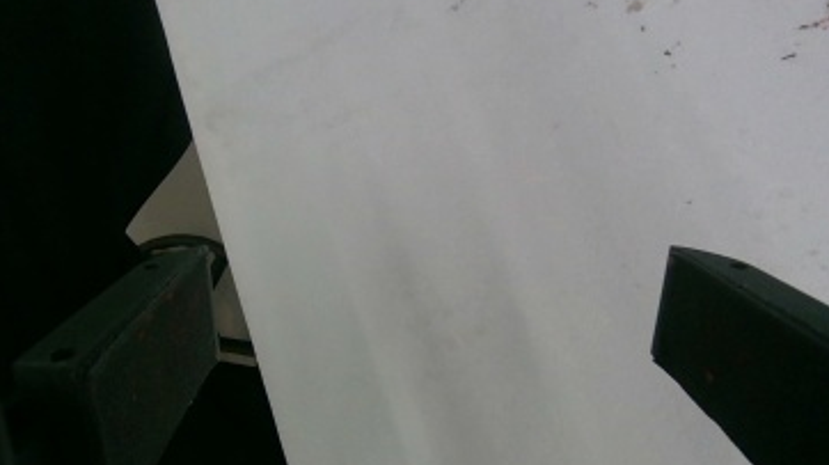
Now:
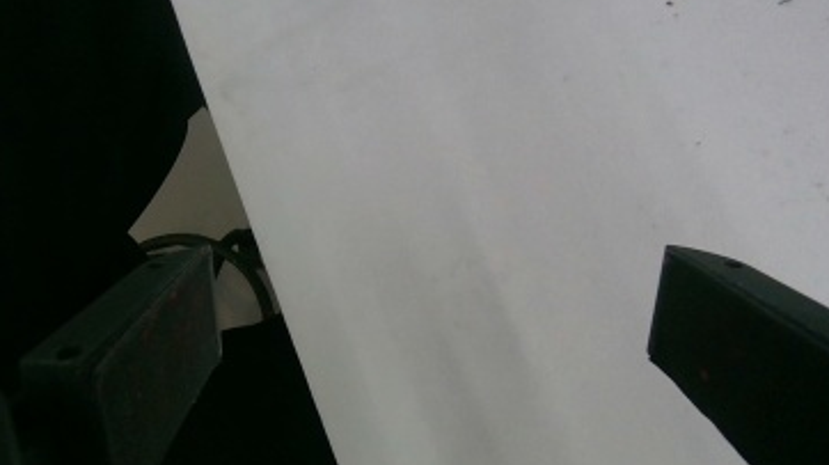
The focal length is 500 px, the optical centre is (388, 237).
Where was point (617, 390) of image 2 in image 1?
[591, 455]
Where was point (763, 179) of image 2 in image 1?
[757, 243]
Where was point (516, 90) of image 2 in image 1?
[505, 135]
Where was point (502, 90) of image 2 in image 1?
[491, 134]
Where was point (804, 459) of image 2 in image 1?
on the gripper
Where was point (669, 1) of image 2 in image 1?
[668, 50]
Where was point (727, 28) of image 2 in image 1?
[727, 82]
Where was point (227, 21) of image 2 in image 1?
[217, 49]
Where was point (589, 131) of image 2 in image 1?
[578, 182]
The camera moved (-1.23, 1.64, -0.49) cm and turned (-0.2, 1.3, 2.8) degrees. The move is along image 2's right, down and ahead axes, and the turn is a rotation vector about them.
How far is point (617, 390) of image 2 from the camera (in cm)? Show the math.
In image 1: (591, 455)
Lens distortion: small
With the camera's turn undone = (591, 455) rotated by (0.2, -1.3, -2.8) degrees = (588, 441)
Disparity in y = 441 − 390 = 51 px
Pixels from centre = 441 − 237 = 204 px
Depth = (focal length × move down − pixels from centre × move ahead) / disparity = (500 × 1.64 − 204 × (-0.49)) / 51 = (820 − (-99.96)) / 51 = 919.96 / 51 = 18.0 cm
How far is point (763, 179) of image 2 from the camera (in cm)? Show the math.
In image 1: (757, 243)
Lens distortion: small
With the camera's turn undone = (757, 243) rotated by (0.2, -1.3, -2.8) degrees = (740, 224)
Disparity in y = 224 − 179 = 45 px
Pixels from centre = 224 − 237 = -13 px
Depth = (focal length × move down − pixels from centre × move ahead) / disparity = (500 × 1.64 − (-13) × (-0.49)) / 45 = (820 − 6.37) / 45 = 813.63 / 45 = 18.1 cm
